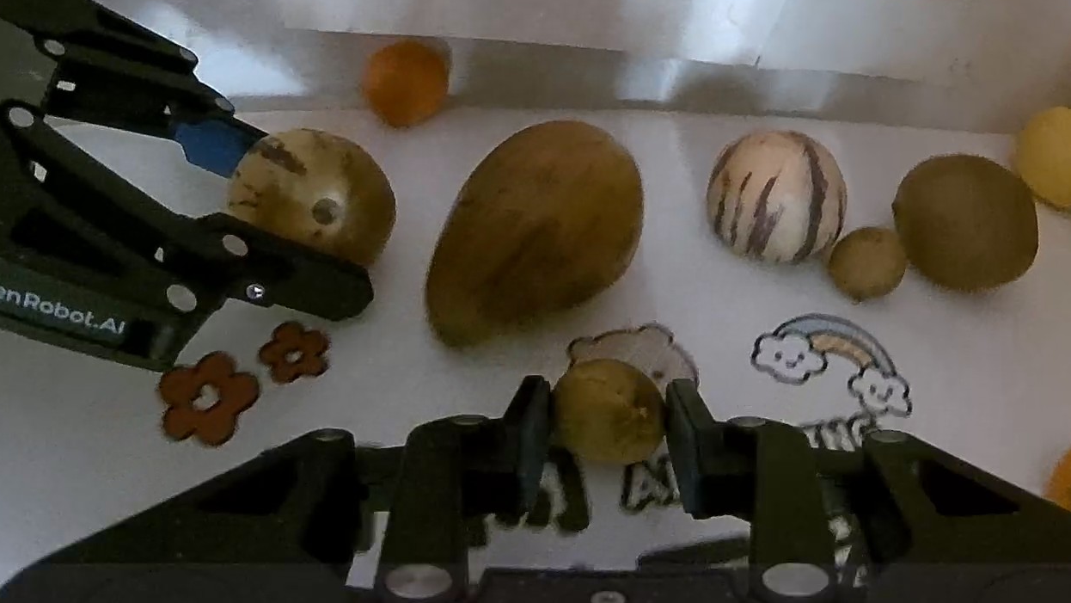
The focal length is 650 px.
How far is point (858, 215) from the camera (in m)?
0.27
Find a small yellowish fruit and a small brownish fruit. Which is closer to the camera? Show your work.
Small yellowish fruit: at (1061, 147), depth ~ 28.9 cm
Small brownish fruit: at (608, 407), depth ~ 13.9 cm
Compare the depths: 13.9 < 28.9
Closer to the camera: small brownish fruit
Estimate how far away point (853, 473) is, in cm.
8.6
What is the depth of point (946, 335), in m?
0.22
